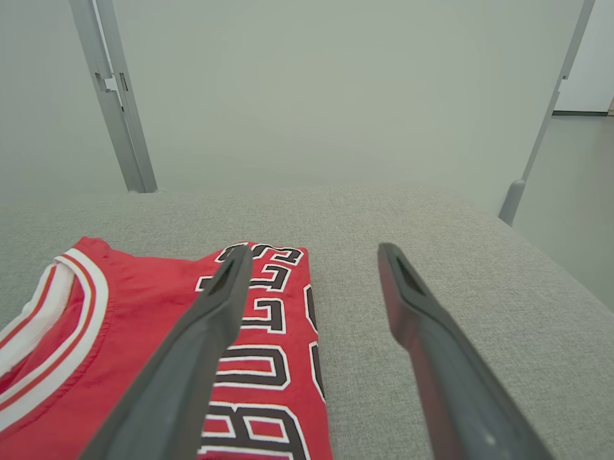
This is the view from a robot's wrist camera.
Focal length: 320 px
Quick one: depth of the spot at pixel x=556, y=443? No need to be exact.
Approx. 19 centimeters
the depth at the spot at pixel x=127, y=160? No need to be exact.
Approx. 73 centimeters
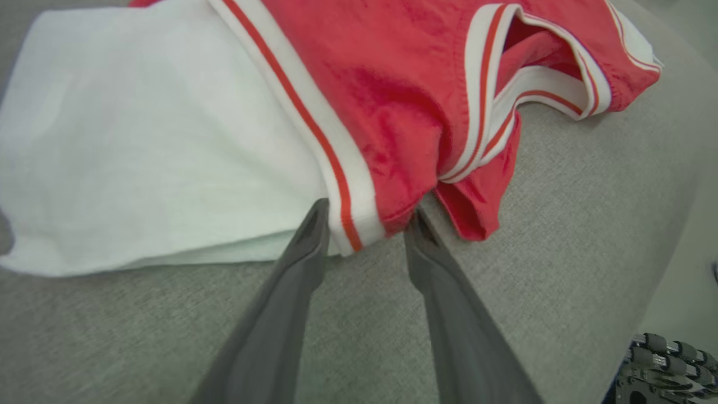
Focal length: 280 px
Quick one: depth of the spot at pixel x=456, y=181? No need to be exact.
Approx. 13 centimeters
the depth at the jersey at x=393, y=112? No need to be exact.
Approx. 11 centimeters
